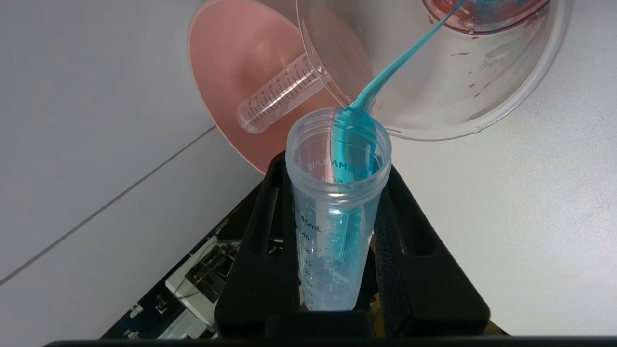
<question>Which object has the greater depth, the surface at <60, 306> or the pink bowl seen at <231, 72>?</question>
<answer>The surface at <60, 306> is further away.</answer>
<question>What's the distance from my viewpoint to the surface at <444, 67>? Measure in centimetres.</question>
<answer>20.3 centimetres from the camera.</answer>
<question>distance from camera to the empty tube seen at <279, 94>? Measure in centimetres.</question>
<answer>23.6 centimetres or so.</answer>
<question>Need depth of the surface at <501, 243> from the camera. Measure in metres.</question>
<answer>Its depth is about 0.266 metres.</answer>
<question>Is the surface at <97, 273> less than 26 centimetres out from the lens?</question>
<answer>No.</answer>
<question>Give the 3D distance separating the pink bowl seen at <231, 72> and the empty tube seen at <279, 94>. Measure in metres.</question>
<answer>I get 0.057 metres.</answer>
